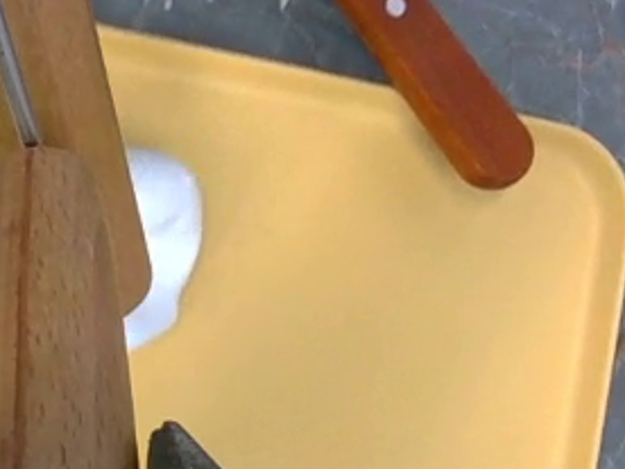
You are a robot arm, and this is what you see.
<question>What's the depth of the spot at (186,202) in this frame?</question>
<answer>321 millimetres</answer>
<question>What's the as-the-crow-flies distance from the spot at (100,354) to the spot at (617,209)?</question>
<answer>294 millimetres</answer>
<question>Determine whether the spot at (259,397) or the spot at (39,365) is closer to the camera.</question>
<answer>The spot at (39,365)</answer>
